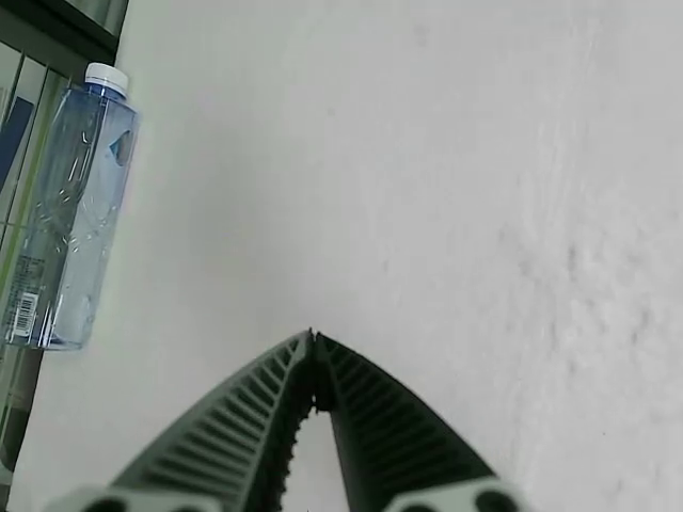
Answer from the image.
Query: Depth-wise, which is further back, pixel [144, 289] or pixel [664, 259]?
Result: pixel [144, 289]
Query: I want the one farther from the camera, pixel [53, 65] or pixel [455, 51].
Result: pixel [53, 65]
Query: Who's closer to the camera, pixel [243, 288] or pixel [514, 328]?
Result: pixel [514, 328]
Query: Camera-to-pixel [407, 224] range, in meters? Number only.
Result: 0.331
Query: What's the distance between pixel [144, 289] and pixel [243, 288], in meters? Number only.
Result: 0.093
